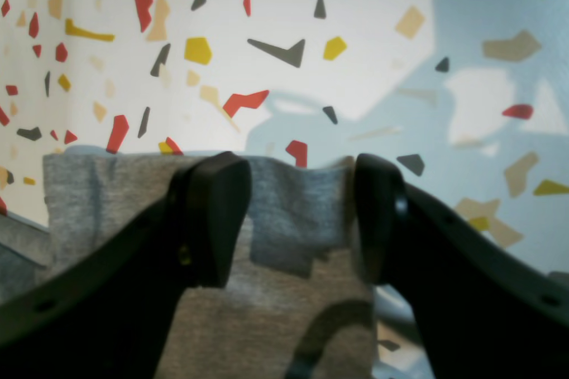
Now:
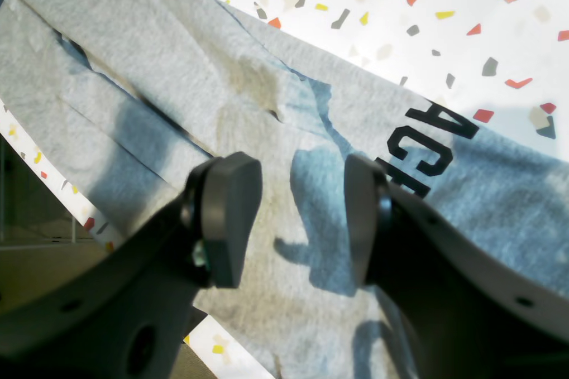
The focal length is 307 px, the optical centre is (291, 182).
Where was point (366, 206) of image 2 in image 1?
on the gripper
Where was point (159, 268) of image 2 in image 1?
on the gripper
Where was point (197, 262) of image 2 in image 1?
on the gripper
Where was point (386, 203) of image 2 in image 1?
on the gripper
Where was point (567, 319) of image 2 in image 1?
on the gripper
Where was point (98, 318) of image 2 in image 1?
on the gripper
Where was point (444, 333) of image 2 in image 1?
on the gripper
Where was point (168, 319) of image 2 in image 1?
on the gripper
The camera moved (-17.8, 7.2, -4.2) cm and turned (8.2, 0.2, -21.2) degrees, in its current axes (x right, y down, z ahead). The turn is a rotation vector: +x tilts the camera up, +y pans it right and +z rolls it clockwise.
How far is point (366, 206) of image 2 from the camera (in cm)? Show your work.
In image 1: it moves with the camera, so can't triangulate
Depth by eye ≈ 8.9 cm
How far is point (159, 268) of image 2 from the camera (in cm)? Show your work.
In image 1: it moves with the camera, so can't triangulate
Depth by eye ≈ 7.0 cm
